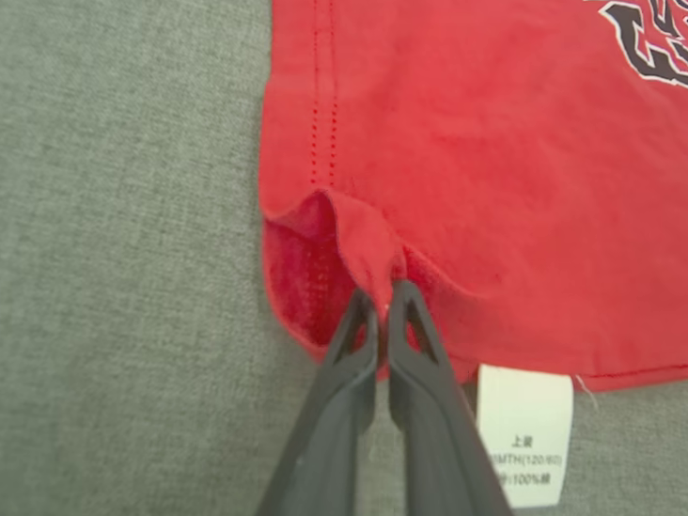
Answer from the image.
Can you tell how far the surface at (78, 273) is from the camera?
9.6 centimetres.
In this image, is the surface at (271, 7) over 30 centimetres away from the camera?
No.
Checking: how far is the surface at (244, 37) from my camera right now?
12.7 centimetres.
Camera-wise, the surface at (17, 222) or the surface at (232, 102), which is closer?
The surface at (17, 222).
